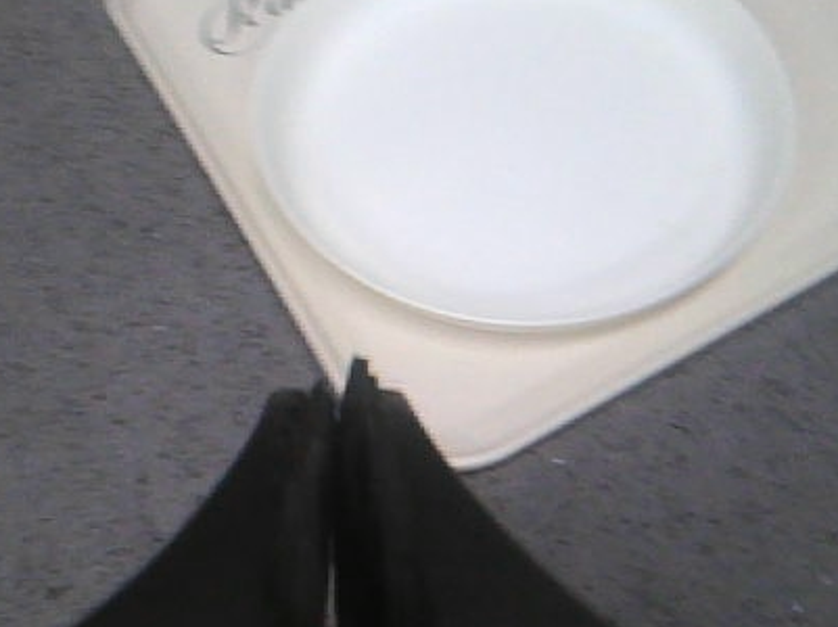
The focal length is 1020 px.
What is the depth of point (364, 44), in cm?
40.6
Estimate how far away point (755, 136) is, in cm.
35.4
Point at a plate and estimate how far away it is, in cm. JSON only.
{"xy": [527, 113], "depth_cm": 37.9}
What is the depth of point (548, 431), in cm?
30.6
